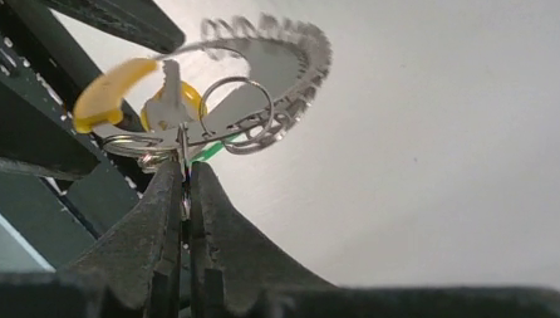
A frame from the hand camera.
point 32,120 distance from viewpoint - 0.167 m
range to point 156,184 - 0.120 m
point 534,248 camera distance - 0.397 m
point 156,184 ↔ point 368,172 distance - 0.270 m
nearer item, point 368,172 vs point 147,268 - point 147,268
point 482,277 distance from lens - 0.413 m
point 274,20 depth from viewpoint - 0.325 m
